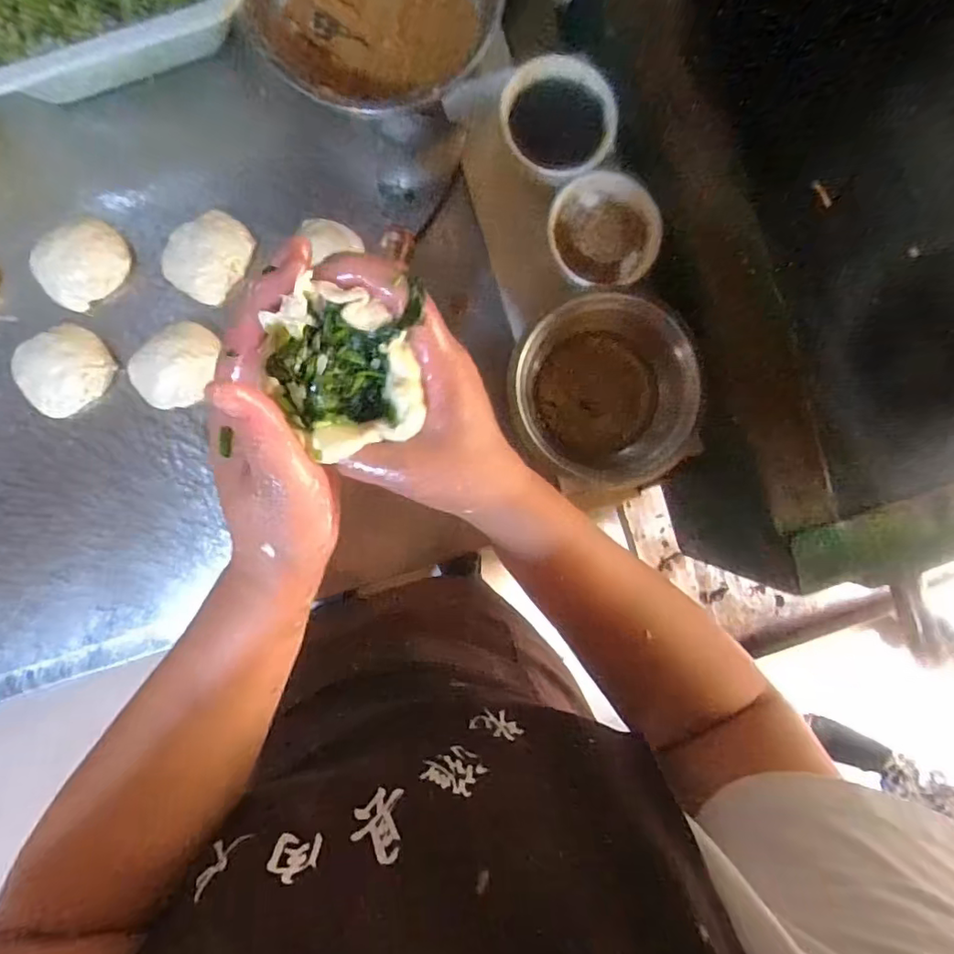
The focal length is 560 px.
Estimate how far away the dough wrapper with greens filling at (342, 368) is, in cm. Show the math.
Edge pixels: (327, 281), (327, 464)
Actual size ≈ 8.2 cm
Apparent size = 464 − 281 = 183 px
Distance = focal length × actual size / apparent size = 560 × 8.2 / 183 = 25.1 cm
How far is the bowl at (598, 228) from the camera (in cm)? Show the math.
Edge pixels: (604, 169), (604, 288)
Actual size ≈ 10.2 cm
Apparent size = 288 − 169 = 119 px
Distance = focal length × actual size / apparent size = 560 × 10.2 / 119 = 48.0 cm
